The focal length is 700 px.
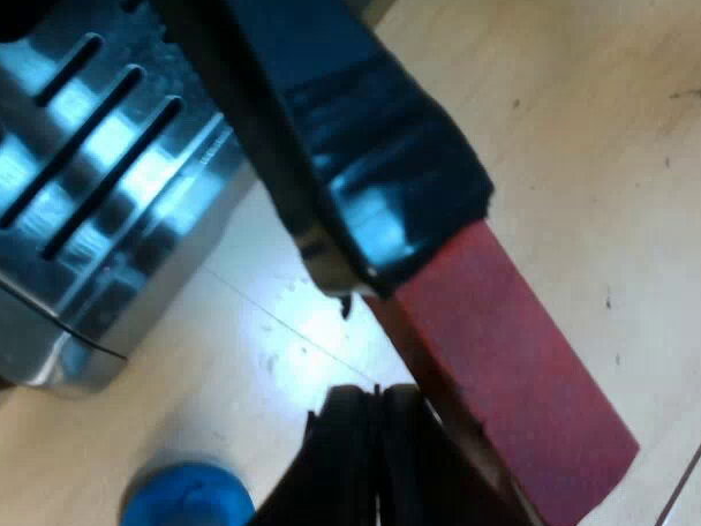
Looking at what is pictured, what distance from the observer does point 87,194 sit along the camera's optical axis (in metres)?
0.221

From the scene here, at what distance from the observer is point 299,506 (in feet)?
0.259

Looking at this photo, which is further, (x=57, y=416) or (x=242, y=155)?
(x=57, y=416)

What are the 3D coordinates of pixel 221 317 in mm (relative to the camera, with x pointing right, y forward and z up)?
(-52, 282, -22)

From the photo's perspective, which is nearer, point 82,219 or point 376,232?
point 376,232

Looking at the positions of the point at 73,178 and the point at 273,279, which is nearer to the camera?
the point at 73,178

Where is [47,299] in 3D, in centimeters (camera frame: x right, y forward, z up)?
(-9.2, 21.5, -1.1)

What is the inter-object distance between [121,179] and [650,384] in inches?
10.11

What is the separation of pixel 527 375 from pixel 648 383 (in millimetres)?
261

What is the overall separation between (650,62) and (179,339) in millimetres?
266

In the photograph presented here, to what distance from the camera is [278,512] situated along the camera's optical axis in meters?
0.078

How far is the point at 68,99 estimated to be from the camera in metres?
0.223

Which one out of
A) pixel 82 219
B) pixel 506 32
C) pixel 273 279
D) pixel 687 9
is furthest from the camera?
pixel 687 9

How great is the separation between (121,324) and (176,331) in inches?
1.80

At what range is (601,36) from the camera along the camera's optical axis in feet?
1.142

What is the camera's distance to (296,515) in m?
0.077

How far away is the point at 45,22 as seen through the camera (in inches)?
8.79

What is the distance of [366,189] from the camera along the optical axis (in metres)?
0.098

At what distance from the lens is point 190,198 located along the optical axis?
0.759ft

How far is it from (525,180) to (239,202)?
135 millimetres

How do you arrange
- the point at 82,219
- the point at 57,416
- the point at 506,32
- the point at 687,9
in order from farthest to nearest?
the point at 687,9, the point at 506,32, the point at 57,416, the point at 82,219

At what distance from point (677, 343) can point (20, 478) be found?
0.295 m

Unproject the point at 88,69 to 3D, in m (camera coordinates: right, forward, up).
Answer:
(-0.083, 0.225, 0.061)
